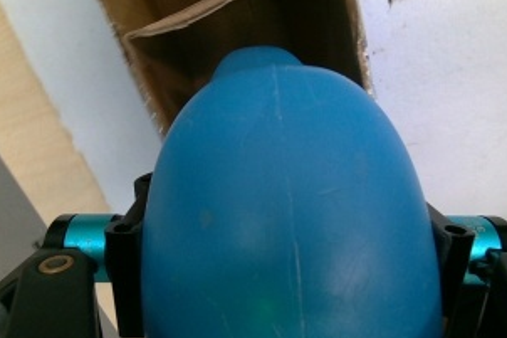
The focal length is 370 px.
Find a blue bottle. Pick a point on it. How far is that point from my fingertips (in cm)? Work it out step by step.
Where the fingertips would meet: at (271, 212), depth ≈ 11.4 cm
Blue bottle: at (291, 281), depth ≈ 6.4 cm
Forward = object depth - fingertip depth = 6.4 - 11.4 = -5.0 cm
Right of the fingertips ≈ -0.1 cm
Down from the fingertips ≈ 0.9 cm
Total distance = sqrt(forward^2 + right^2 + down^2) = sqrt((-5.0)^2 + (-0.1)^2 + 0.9^2) = 5.1 cm
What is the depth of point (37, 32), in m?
0.31
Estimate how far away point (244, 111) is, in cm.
7.8
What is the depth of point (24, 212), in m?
1.15
